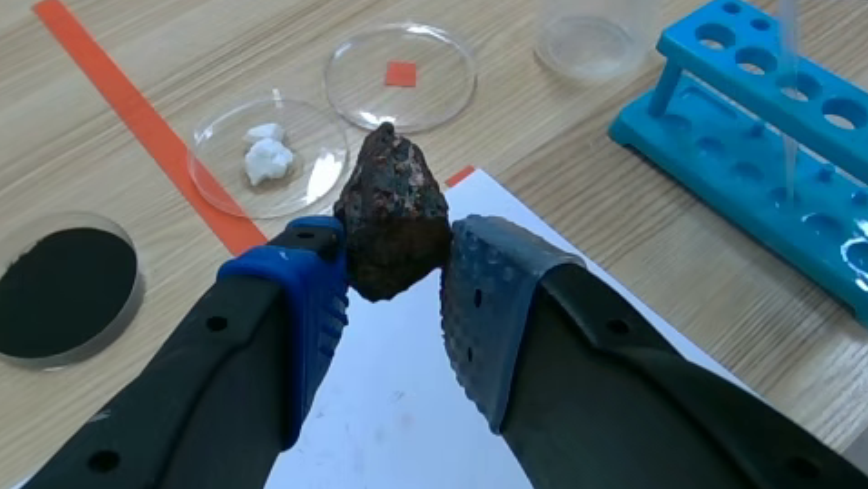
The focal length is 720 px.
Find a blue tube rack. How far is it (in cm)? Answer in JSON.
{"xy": [701, 122], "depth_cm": 37.7}
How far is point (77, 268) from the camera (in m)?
0.368
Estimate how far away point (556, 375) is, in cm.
10.8
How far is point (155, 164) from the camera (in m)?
0.410
